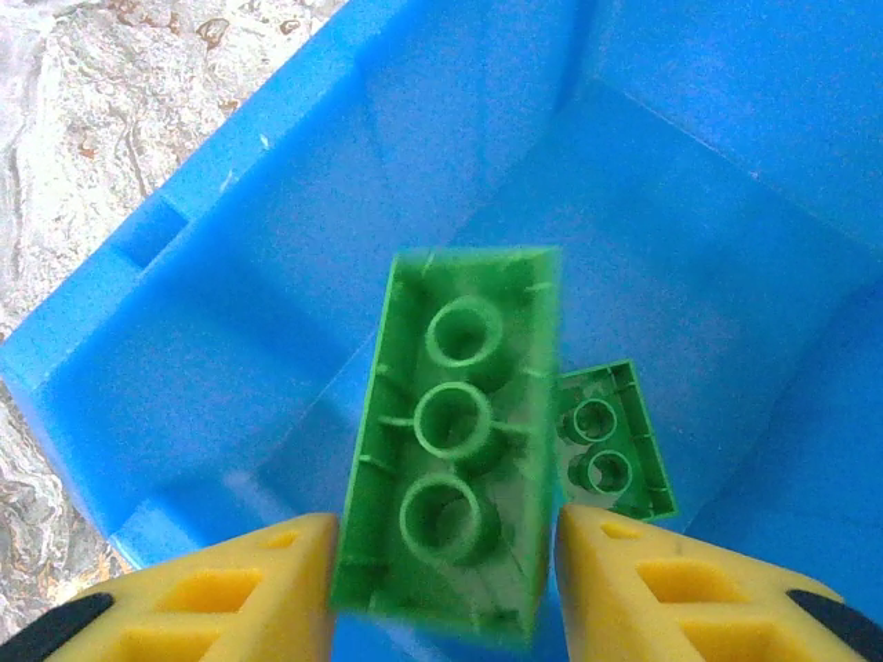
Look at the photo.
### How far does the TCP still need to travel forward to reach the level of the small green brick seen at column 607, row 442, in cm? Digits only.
6.5

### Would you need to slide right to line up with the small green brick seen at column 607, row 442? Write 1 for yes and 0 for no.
1

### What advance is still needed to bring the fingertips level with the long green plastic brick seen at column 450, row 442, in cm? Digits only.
0.8

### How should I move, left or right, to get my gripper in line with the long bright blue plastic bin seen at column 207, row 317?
left

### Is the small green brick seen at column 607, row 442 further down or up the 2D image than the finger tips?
up

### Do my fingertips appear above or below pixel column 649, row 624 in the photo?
above

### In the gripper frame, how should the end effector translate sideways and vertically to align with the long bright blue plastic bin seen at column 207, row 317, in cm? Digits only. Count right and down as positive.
[-5.0, -2.7]

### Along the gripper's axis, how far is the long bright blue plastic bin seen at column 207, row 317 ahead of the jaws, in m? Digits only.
0.032

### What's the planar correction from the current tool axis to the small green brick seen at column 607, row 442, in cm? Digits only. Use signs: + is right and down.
[5.0, 2.9]

